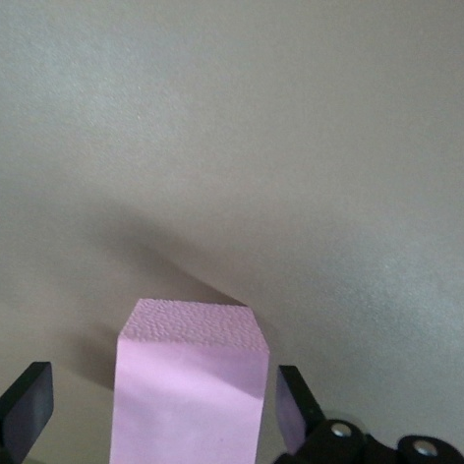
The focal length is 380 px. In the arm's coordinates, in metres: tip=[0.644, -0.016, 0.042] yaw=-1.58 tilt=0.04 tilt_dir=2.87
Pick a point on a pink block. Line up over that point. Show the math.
Pink block: at (193, 359)
Where the gripper would land: (164, 384)
Offset right in the picture ≈ 0.013 m
Offset up in the picture ≈ 0.017 m
Picture right, in the arm's axes = (cos(yaw), sin(yaw)) = (cos(-1.58), sin(-1.58)) = (-0.009, -1.000)
Picture up, in the arm's axes = (-sin(yaw), cos(yaw)) = (1.000, -0.009)
Move = offset right * picture right + offset up * picture up = 0.013 * (-0.009, -1.000) + 0.017 * (1.000, -0.009) = (0.017, -0.013) m
Goal = tip + move = (0.644, -0.016) + (0.017, -0.013) = (0.661, -0.029) m
Distance to move = sqrt(0.017^2 + (-0.013)^2) = 0.021 m
Lined up to begin with (within 0.02 m)? 0.021 >= 0.02, so no
